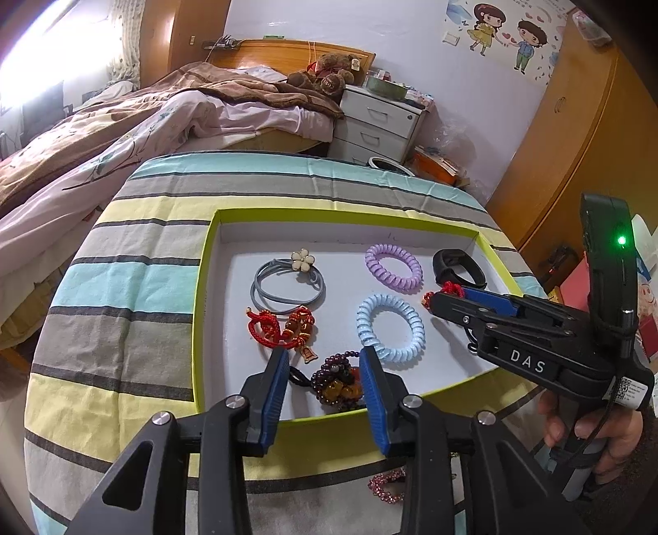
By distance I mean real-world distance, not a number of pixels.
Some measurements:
Input: Give me the direct distance from the spot at pixel (428, 103) to the spot at pixel (373, 386).
Output: 154.4 cm
Input: Camera distance of the spot at pixel (373, 386)?
Output: 8.9 cm
Input: please estimate depth for the spot at pixel (316, 112)
Output: 95.4 cm
